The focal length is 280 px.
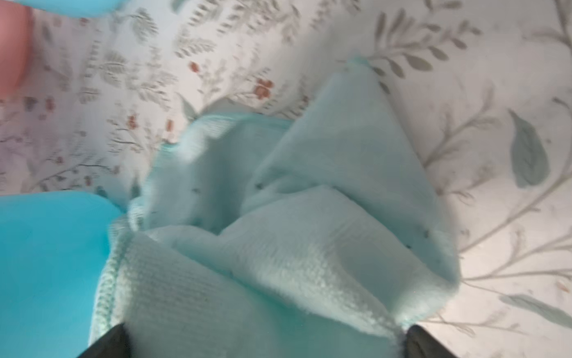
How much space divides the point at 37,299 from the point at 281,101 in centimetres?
19.6

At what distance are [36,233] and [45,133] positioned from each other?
192 mm

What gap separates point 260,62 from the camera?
188mm

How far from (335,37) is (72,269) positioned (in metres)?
0.230

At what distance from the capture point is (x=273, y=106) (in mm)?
187

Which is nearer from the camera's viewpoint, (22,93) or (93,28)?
(93,28)

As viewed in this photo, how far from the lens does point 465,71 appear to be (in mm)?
144

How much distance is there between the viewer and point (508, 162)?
0.141 m

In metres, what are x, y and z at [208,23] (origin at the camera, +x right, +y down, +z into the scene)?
(-0.057, -0.106, 0.201)

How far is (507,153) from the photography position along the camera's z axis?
141mm

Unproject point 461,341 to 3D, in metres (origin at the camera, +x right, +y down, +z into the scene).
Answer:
(0.097, 0.084, 0.158)

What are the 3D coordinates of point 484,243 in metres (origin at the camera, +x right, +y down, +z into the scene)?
(0.102, 0.031, 0.149)

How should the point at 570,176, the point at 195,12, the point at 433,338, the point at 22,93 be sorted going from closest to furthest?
the point at 433,338, the point at 570,176, the point at 195,12, the point at 22,93

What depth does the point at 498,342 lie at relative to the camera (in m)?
0.151

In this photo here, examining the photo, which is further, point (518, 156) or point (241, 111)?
point (241, 111)

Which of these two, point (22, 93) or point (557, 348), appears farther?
point (22, 93)

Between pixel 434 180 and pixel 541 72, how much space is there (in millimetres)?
62

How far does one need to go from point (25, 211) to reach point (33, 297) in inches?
2.36

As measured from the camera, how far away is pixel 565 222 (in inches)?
5.33

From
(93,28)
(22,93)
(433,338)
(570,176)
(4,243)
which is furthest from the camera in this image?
(22,93)

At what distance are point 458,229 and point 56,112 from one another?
15.36 inches

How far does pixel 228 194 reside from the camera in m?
0.192

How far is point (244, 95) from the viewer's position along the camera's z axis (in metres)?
0.195
